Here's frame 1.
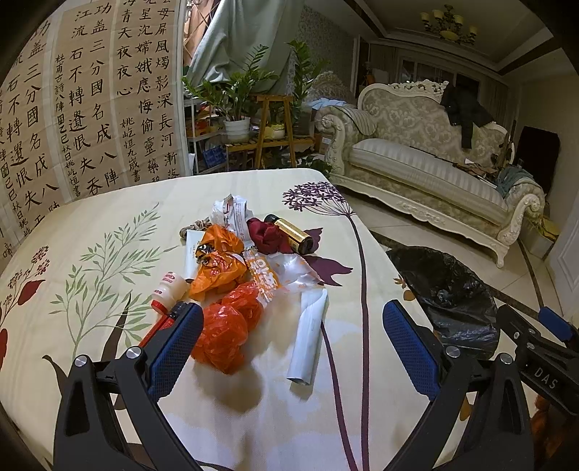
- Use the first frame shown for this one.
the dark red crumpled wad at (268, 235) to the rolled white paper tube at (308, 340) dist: 4.4 inches.
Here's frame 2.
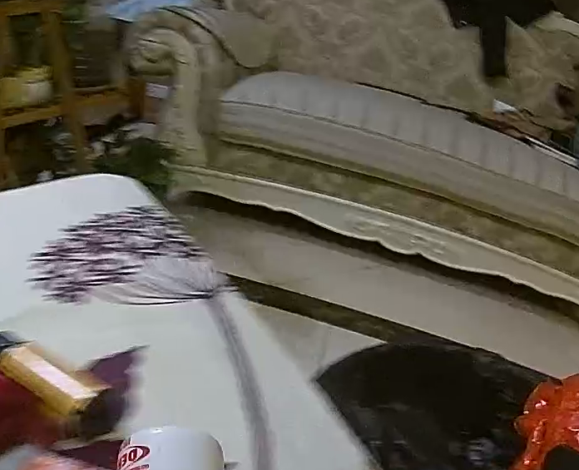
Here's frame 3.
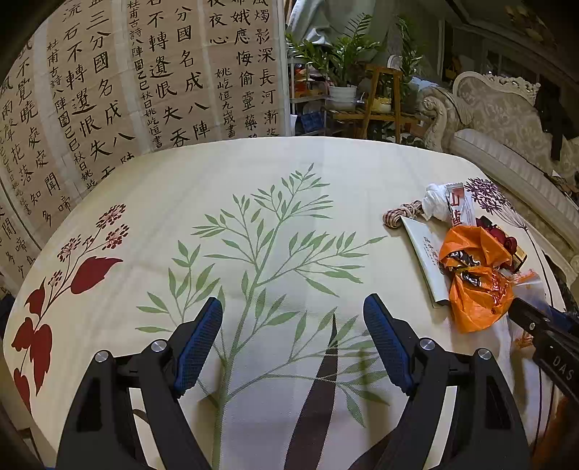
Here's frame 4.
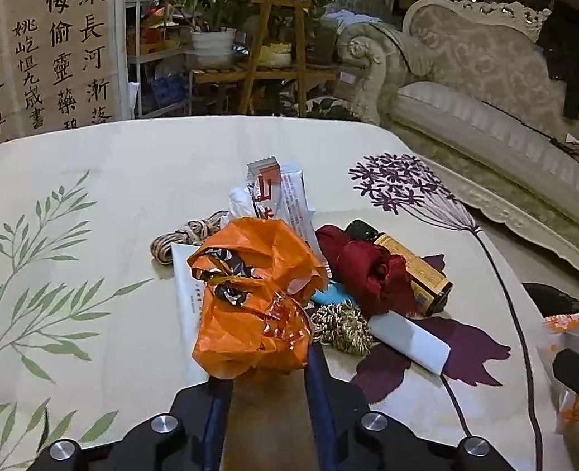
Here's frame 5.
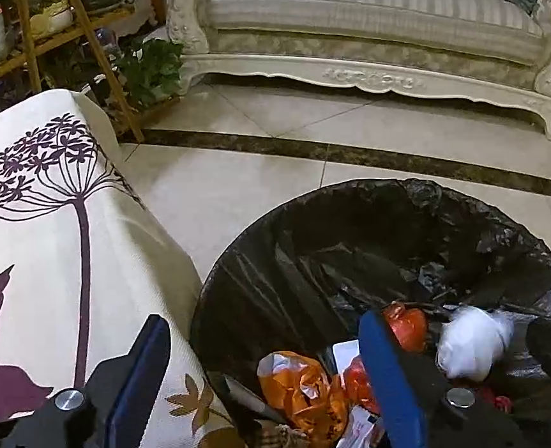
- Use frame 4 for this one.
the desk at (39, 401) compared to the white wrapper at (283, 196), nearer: The desk.
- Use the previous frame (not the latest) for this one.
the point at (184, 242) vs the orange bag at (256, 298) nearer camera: The orange bag at (256, 298).
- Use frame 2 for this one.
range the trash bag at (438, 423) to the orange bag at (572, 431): 9.9 inches.
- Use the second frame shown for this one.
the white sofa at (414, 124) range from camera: 58.1 inches.
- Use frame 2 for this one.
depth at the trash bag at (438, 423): 16.1 inches.
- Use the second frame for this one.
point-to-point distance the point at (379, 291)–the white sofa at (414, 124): 20.0 inches.
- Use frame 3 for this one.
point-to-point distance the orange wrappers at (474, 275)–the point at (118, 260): 12.2 inches.
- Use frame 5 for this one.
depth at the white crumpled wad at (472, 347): 8.7 inches.
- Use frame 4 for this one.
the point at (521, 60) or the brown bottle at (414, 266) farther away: The point at (521, 60).
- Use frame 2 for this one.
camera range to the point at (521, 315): 61.1 inches.
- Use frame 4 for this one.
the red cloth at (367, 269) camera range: 6.0 inches.
